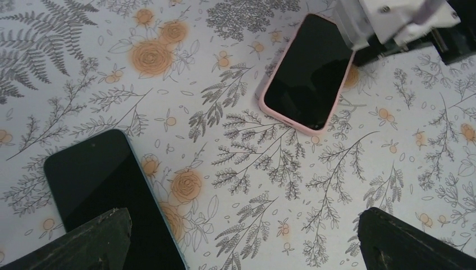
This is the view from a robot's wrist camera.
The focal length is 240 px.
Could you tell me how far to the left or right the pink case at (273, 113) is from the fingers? right by 3.1 centimetres
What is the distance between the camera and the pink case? about 24.9 centimetres
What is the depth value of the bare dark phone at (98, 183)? about 20.4 centimetres
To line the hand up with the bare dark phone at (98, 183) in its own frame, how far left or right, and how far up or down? left by 12.2 centimetres and down by 5.2 centimetres
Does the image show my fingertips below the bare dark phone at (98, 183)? yes
